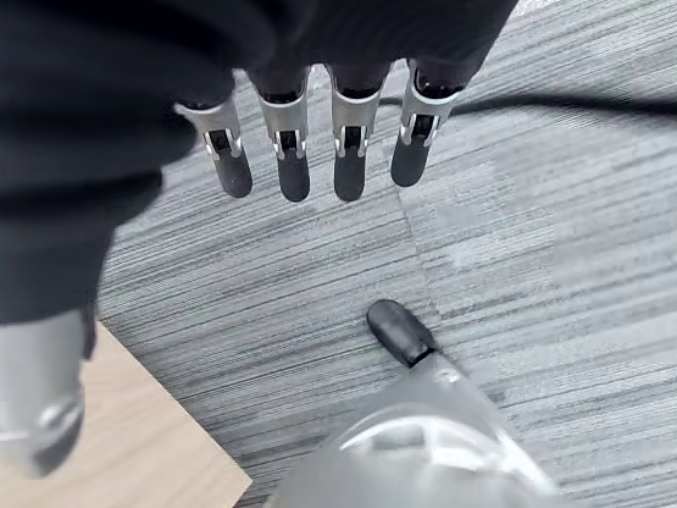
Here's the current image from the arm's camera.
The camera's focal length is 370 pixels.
Tell me the distance between the surface at x=639, y=486 and the surface at x=462, y=219. Tell me briefly.
=> Just about 17.9 in.
What depth would a depth sensor at the camera report for the surface at x=626, y=392? Answer in a sentence.
=> The camera is 21.5 in from the surface at x=626, y=392.
Identify the one closer to the camera: the surface at x=112, y=275 or the surface at x=639, y=486. Tell me briefly.
=> the surface at x=639, y=486
Does the gap between the lens and the surface at x=548, y=154 exceed 10 in? Return a boolean.
=> True
What's the range from the camera to the surface at x=462, y=219? Answer in a sentence.
=> The depth is 23.7 in.
